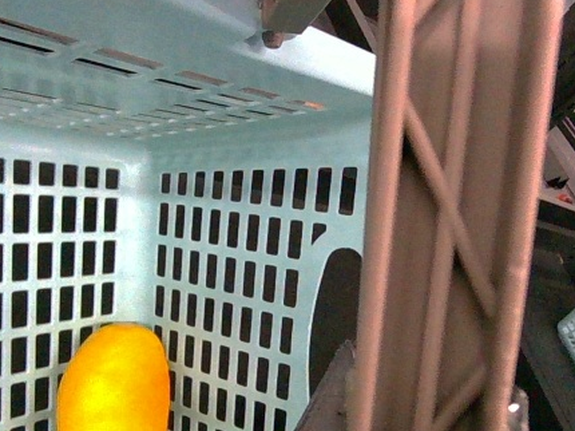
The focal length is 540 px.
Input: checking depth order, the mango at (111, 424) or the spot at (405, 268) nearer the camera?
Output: the spot at (405, 268)
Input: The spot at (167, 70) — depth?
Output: about 17.6 centimetres
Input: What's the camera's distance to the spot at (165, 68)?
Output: about 17.5 centimetres
